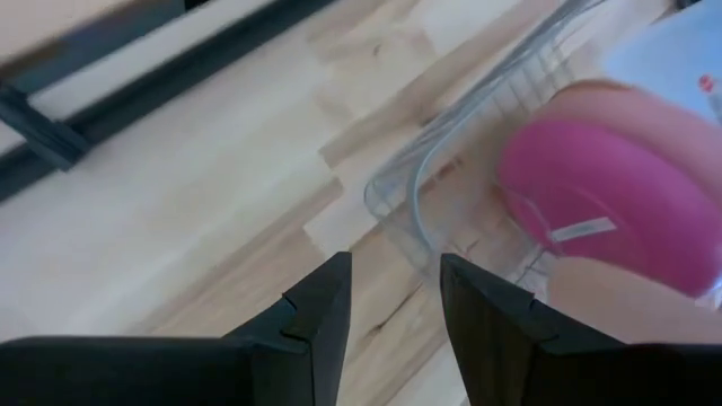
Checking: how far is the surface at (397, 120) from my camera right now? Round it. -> about 0.35 metres
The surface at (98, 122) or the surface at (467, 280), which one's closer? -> the surface at (467, 280)
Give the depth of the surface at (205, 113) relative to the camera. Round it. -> about 0.28 metres
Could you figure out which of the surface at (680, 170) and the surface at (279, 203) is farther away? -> the surface at (279, 203)
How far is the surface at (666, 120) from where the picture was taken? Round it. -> about 0.24 metres
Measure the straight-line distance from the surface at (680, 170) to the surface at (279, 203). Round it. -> about 0.29 metres
